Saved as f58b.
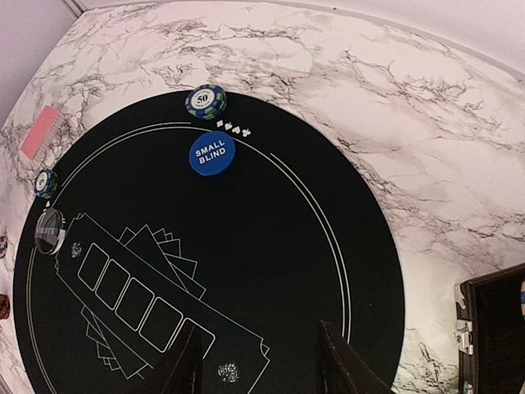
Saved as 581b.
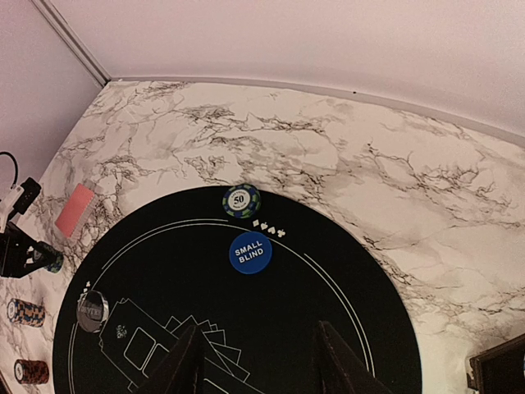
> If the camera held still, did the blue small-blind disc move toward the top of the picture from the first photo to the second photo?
no
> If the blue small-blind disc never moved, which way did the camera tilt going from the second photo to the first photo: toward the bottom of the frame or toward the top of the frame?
toward the bottom of the frame
